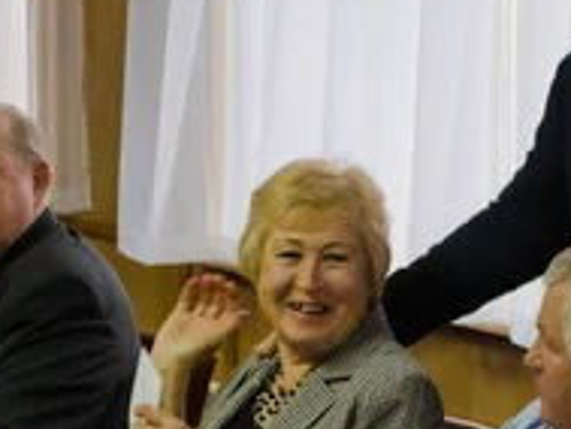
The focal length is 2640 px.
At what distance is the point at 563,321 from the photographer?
3082 mm

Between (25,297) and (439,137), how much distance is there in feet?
3.71

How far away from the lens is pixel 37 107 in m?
6.50

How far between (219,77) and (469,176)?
38.6 inches

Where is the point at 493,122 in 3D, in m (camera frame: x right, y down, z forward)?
(0.40, -0.18, 5.04)

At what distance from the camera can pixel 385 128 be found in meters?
5.38

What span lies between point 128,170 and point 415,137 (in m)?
1.13

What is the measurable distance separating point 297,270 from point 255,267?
0.10 metres

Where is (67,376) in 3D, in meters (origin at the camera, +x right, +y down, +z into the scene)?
(-0.35, 0.26, 4.28)

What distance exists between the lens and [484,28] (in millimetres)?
5075

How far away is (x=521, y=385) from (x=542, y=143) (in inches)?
55.2

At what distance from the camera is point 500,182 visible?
5041mm

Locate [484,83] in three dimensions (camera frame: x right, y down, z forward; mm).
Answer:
(382, -252, 5069)

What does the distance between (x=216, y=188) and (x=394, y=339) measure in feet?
7.34

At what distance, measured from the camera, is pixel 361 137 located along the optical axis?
5.43m

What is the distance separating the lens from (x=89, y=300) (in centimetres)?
431

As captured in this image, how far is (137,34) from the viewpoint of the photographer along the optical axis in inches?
242

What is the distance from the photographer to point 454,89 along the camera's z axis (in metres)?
5.11
